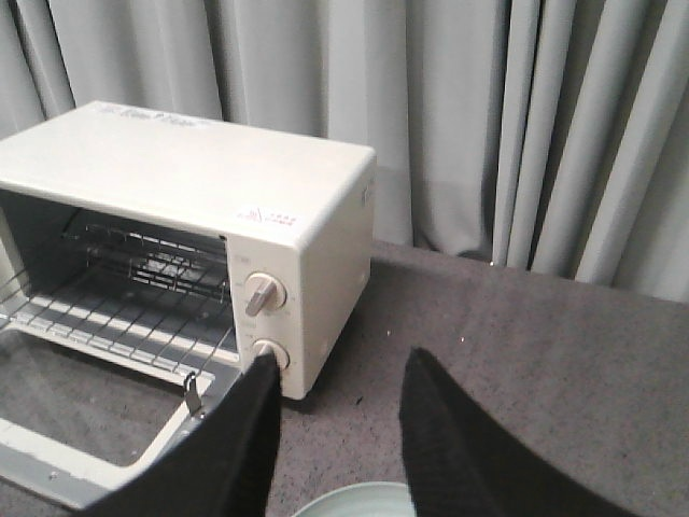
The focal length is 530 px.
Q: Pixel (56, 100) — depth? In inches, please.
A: I'd estimate 32.9 in.
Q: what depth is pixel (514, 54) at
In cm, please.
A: 61.2 cm, roughly.
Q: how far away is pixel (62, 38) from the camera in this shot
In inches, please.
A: Around 30.6 in.
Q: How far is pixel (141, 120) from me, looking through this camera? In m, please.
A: Roughly 0.589 m.
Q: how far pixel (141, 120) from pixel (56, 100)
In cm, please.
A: I get 34.9 cm.
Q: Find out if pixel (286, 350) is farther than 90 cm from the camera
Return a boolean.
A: false
